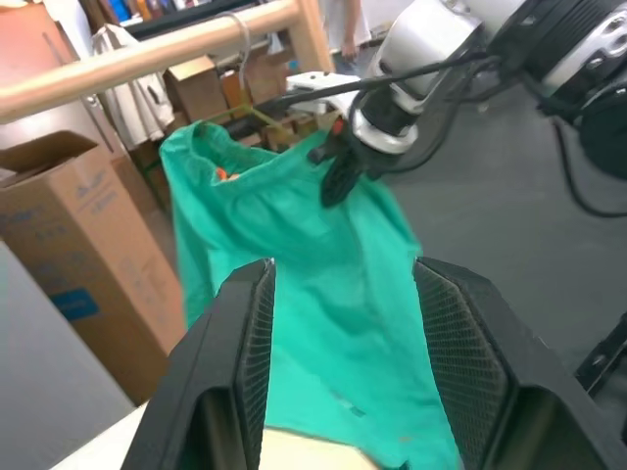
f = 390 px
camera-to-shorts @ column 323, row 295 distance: 15 inches
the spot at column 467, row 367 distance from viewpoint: 3 inches
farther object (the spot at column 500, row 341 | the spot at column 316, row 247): the spot at column 316, row 247
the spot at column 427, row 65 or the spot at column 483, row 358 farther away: the spot at column 427, row 65
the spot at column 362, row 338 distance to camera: 14 inches
